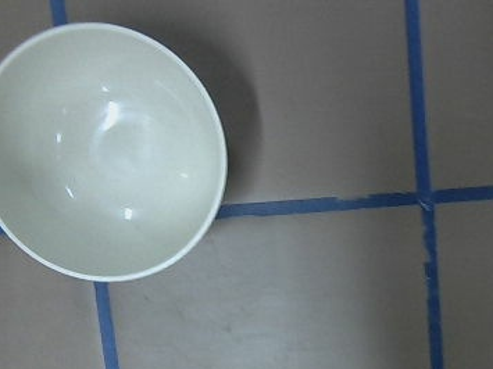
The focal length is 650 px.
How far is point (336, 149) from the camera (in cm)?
45.8
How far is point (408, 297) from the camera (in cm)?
48.3
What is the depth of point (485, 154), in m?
0.460
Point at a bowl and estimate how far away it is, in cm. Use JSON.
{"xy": [99, 147], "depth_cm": 45.6}
